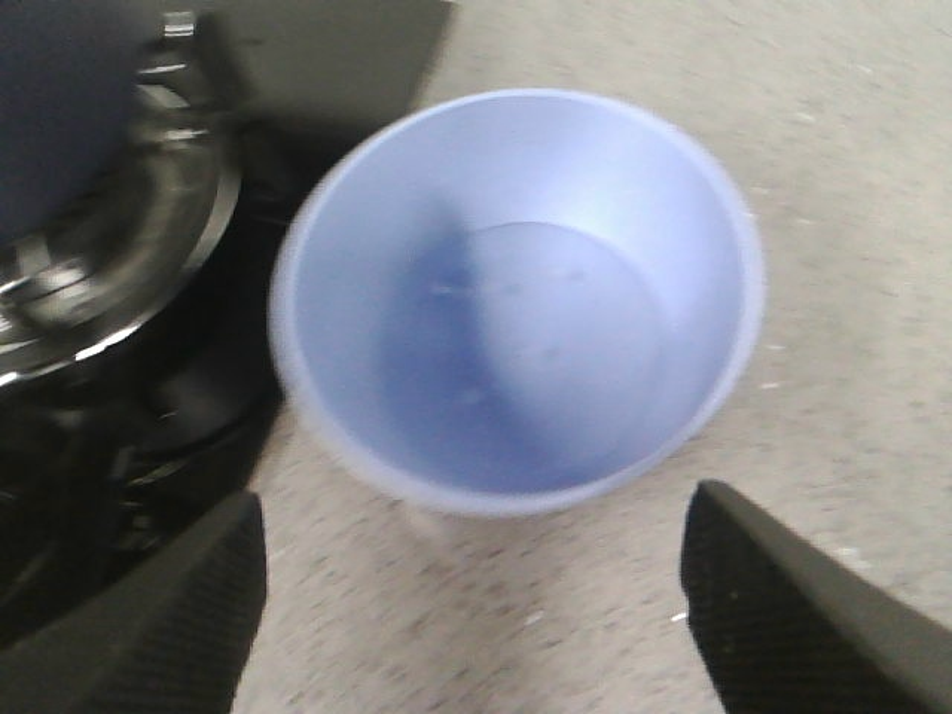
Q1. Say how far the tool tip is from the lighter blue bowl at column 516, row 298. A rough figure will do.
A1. 18 centimetres

